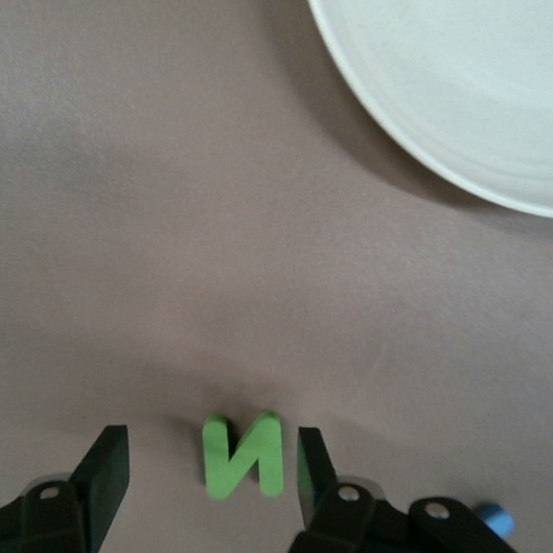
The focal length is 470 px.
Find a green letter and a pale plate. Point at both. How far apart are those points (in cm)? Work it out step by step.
Green letter: pixel (259, 446), depth ~ 17.3 cm
Pale plate: pixel (497, 89), depth ~ 15.9 cm
Difference in the image plane ~ 15.1 cm
Depth difference = 17.3 - 15.9 = 1.4 cm
Total distance = sqrt(difference in the image plane**2 + depth difference**2) = sqrt(15.1**2 + 1.4**2) = 15.2 cm
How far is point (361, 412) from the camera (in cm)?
18.1
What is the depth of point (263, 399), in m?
0.180
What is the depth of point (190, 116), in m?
0.164
